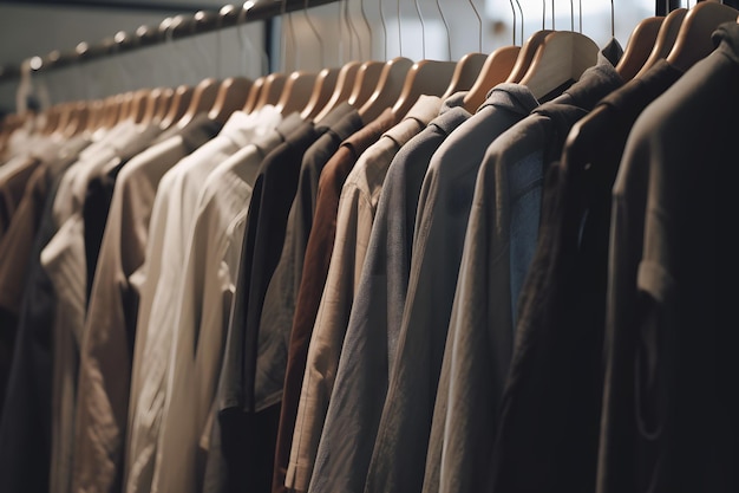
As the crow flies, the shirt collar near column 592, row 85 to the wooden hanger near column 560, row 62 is 0.20 metres.
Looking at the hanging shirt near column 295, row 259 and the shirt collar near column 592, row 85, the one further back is the hanging shirt.
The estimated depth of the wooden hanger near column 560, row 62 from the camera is 1.88 metres.
